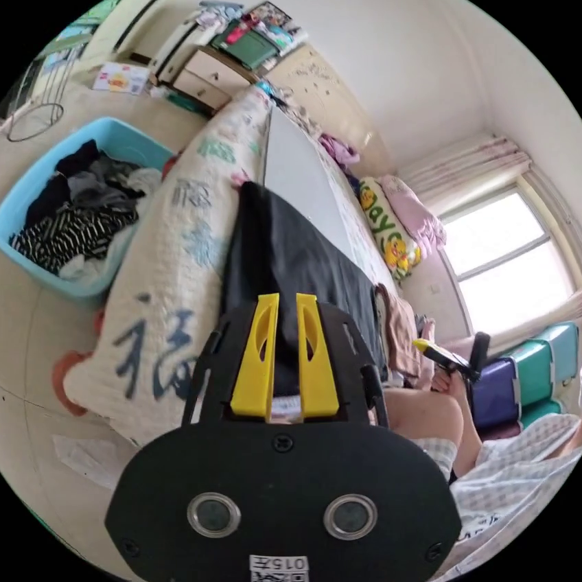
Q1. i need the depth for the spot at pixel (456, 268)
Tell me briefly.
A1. About 2.04 m.

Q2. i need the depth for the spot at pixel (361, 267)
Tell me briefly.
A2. About 0.96 m.

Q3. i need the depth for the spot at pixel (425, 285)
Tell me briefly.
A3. About 2.07 m.

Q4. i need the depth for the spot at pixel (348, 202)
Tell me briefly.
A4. About 1.50 m.

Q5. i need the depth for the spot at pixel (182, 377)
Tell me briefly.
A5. About 0.19 m.

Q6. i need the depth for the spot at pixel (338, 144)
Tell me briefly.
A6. About 2.01 m.

